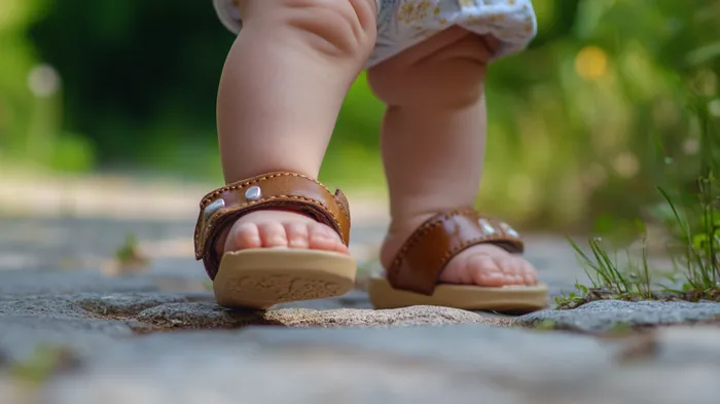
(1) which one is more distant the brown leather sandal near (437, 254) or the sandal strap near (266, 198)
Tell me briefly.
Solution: My answer is the brown leather sandal.
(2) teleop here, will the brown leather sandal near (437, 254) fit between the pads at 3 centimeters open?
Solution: no
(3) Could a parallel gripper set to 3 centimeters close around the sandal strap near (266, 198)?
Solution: yes
